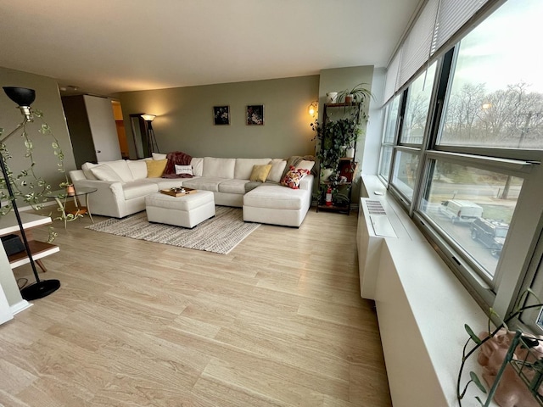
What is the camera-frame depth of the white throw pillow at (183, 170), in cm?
448.4
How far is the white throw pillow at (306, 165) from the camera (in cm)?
371.9
